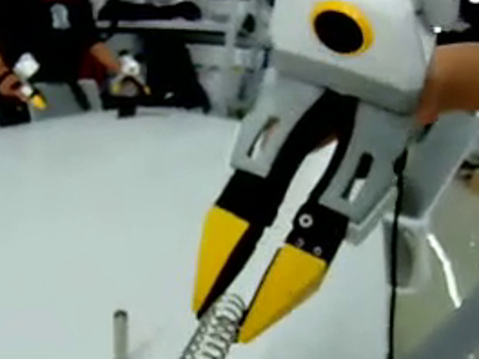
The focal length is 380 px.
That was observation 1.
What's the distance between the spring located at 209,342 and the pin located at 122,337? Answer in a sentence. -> The straight-line distance between the spring located at 209,342 and the pin located at 122,337 is 160 millimetres.
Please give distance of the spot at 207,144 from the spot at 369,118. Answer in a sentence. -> The spot at 369,118 lies at a distance from the spot at 207,144 of about 1013 millimetres.
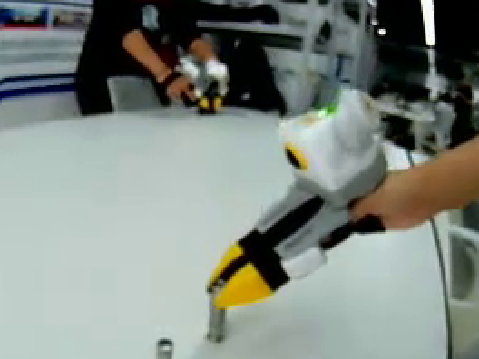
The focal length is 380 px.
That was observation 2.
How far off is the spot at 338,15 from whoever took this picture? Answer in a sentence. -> The spot at 338,15 lies at roughly 2890 millimetres from the camera.
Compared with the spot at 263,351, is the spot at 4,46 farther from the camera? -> yes
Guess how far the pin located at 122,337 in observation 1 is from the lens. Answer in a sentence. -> The pin located at 122,337 in observation 1 has a depth from the camera of 278 millimetres.
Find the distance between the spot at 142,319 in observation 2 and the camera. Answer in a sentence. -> The spot at 142,319 in observation 2 is at a depth of 345 millimetres.
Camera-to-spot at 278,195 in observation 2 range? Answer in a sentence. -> The camera is separated from the spot at 278,195 in observation 2 by 757 millimetres.
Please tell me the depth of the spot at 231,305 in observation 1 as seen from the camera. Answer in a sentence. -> The camera's distance to the spot at 231,305 in observation 1 comes out to 164 millimetres.
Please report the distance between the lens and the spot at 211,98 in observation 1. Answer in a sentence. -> From the lens, the spot at 211,98 in observation 1 is about 2542 millimetres away.
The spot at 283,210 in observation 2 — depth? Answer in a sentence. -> The spot at 283,210 in observation 2 sits 343 millimetres from the camera.
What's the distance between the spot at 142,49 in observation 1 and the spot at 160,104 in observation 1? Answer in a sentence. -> The distance of the spot at 142,49 in observation 1 from the spot at 160,104 in observation 1 is about 718 millimetres.
